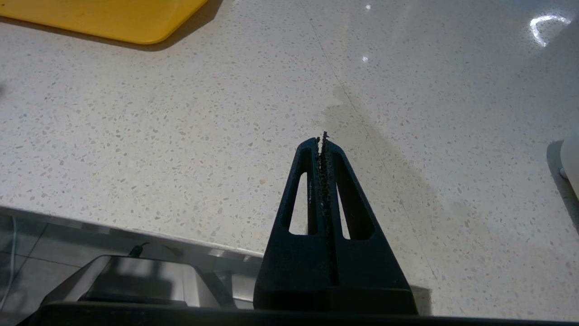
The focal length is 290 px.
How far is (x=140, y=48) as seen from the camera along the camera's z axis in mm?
309

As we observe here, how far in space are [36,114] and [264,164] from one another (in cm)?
20.7

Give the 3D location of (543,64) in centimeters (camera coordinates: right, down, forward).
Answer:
(31.4, -12.2, 36.4)

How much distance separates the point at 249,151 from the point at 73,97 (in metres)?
0.173

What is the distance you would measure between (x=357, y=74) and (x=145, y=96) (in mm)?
220

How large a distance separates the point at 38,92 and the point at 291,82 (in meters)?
0.238

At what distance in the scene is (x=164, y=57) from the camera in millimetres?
306

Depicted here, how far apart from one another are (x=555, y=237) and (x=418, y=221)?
0.125 m

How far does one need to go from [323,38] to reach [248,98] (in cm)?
12.6

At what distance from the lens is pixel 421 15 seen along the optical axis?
1.273ft

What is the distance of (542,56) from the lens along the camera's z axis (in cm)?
37.2

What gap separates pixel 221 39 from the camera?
0.327m

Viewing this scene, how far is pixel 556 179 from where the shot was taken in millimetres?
287

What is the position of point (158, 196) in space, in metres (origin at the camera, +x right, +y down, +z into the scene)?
(-0.107, 0.027, 0.236)

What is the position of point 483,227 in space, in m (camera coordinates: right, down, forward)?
(0.168, 0.056, 0.256)

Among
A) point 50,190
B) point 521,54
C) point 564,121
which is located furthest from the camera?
point 521,54

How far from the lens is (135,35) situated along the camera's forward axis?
310mm

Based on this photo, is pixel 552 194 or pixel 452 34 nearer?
pixel 552 194

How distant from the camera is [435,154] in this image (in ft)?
0.938

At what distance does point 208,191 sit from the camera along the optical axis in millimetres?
243

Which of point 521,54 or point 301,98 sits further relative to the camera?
point 521,54

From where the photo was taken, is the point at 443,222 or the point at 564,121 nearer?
the point at 443,222

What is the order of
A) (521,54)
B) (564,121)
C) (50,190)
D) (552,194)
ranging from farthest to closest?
(521,54)
(564,121)
(552,194)
(50,190)
